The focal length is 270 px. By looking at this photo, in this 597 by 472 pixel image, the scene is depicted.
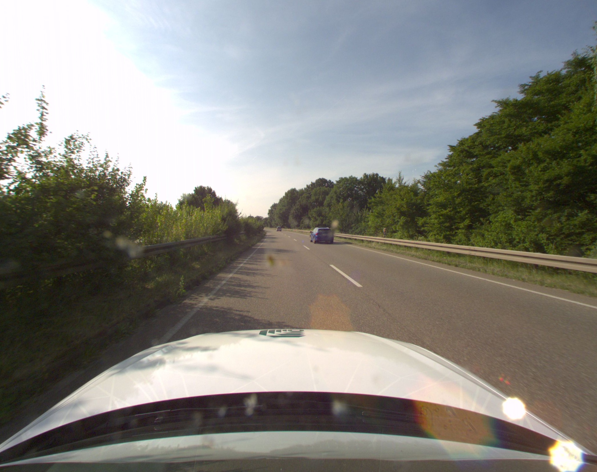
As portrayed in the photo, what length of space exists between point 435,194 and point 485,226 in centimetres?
452

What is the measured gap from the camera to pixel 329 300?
18.6 feet

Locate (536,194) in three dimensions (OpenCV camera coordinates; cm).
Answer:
(963, -168, 1192)

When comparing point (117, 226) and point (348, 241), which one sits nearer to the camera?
point (117, 226)

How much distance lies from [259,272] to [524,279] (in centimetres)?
739

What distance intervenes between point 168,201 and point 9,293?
525 centimetres

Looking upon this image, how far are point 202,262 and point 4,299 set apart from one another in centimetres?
658

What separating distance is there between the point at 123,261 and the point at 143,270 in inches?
54.3

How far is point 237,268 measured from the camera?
10.2 meters

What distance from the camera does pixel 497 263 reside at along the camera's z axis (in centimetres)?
934

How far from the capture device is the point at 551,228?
34.4 feet

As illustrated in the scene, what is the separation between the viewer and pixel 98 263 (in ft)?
16.2

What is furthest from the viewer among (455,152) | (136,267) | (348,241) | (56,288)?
(348,241)

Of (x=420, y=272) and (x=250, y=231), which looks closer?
(x=420, y=272)

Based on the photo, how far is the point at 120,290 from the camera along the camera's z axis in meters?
5.38

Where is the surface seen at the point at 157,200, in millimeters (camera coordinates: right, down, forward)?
(-4374, -1093, 8075)

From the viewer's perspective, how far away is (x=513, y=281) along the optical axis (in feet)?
25.2

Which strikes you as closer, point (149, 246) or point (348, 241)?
point (149, 246)

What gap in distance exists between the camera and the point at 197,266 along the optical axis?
920 cm

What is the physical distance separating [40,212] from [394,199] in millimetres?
22999

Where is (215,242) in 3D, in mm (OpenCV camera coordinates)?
(-4810, 361, 15303)

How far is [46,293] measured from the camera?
3.81 meters

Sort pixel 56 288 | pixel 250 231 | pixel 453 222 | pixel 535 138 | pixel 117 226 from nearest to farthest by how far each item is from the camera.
pixel 56 288 → pixel 117 226 → pixel 535 138 → pixel 453 222 → pixel 250 231
